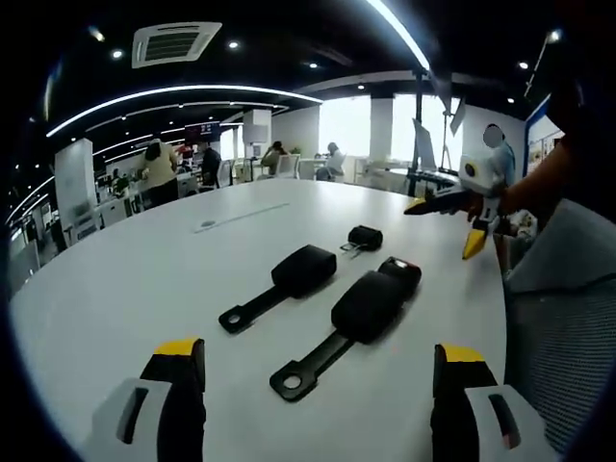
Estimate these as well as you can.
Q: Along the viewing direction, how far away is the point at (x=147, y=306) (millimeters)? Just the number.
A: 191
Q: What depth would a depth sensor at the camera report for the point at (x=187, y=204) (millimeters)? Just the number.
A: 665
Q: Which is the closer of the two, the point at (x=302, y=111) or the point at (x=321, y=346)?
A: point at (x=321, y=346)
Q: depth from camera for the point at (x=380, y=355)
I need it in millimeters. Just the number.
A: 161
Q: What's the distance to the point at (x=377, y=338) from the camera position (millimeters)? Just the number.
A: 179
Q: is the point at (x=346, y=406) further away than 180 millimetres from cam
Answer yes or no.
A: No
Q: Please determine how far apart the point at (x=321, y=346) and the point at (x=302, y=111) are. I need it in millimeters. Just the number.
A: 6063
